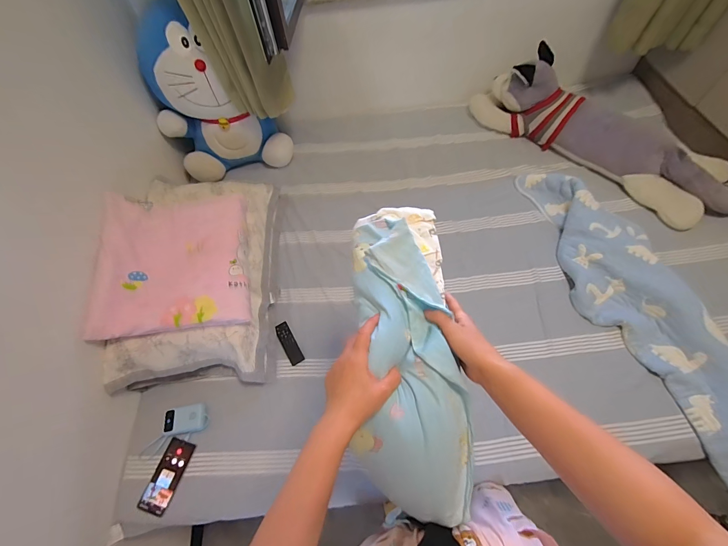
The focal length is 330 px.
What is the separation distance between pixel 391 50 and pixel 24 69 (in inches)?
41.34

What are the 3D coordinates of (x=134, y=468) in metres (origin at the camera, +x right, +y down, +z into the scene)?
(-0.571, 0.486, 0.808)

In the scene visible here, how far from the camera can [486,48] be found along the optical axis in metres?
1.242

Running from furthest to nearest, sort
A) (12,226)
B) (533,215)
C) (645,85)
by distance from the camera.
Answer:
(645,85) > (533,215) > (12,226)

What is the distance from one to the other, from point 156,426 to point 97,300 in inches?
14.38

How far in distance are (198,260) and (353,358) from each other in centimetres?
65.4

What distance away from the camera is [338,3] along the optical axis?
1083mm

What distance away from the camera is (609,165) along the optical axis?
1.140 m

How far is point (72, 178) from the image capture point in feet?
2.571

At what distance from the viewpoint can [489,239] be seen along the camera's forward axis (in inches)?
43.36

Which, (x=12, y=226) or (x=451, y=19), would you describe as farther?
(x=451, y=19)

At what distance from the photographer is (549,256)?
1046mm

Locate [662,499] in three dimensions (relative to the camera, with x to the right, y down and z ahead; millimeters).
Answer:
(270, 204, 293)

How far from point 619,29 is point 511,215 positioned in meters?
0.755

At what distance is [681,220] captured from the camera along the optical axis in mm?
1052

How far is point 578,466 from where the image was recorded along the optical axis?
13.09 inches

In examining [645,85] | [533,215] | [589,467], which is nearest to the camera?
[589,467]

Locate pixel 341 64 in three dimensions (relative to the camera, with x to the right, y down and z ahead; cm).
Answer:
(-8.3, -76.6, 119.5)

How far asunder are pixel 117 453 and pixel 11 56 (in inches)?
36.42

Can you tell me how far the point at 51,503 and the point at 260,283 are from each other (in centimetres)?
59.6

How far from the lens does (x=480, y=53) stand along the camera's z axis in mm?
1254

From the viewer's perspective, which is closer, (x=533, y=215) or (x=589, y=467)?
(x=589, y=467)

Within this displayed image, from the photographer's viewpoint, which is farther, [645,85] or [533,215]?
[645,85]
